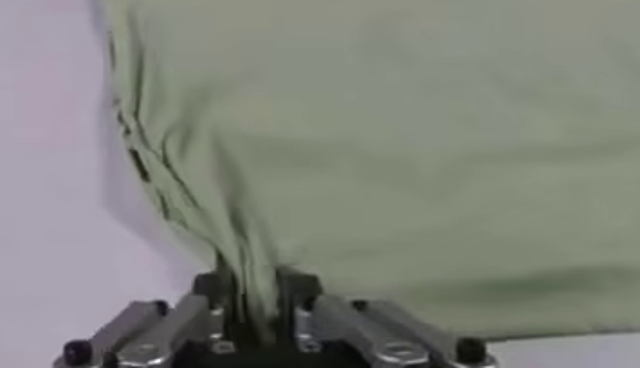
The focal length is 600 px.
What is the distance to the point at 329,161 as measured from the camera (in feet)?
1.06

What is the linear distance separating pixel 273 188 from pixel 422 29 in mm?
237

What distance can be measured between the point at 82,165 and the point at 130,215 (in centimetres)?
4.6

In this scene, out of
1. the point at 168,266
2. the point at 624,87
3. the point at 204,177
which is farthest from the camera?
the point at 624,87

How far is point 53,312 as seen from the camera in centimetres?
22.1

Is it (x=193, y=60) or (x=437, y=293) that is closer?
(x=437, y=293)

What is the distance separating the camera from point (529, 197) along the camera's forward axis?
12.99 inches

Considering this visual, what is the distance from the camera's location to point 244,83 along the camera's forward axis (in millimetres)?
371

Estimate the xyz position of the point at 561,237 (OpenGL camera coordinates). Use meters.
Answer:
(0.112, -0.024, -0.307)

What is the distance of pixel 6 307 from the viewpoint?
21.8 centimetres

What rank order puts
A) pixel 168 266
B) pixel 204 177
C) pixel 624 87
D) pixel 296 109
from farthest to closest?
pixel 624 87 > pixel 296 109 > pixel 204 177 > pixel 168 266

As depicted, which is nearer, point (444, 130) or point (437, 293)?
point (437, 293)

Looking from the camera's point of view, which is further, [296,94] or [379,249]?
[296,94]

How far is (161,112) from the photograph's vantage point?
33.1 centimetres

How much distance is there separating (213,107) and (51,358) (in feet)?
0.58

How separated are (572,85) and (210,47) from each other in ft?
0.82

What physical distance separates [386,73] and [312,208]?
15.6 centimetres

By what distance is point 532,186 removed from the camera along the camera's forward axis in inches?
13.29

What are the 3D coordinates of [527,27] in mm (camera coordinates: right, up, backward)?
(164, 126, -503)

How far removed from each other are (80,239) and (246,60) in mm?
188

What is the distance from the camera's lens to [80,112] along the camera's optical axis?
324mm

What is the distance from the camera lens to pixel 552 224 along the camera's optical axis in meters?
0.32

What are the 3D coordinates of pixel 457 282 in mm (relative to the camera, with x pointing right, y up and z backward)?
(59, -43, -280)
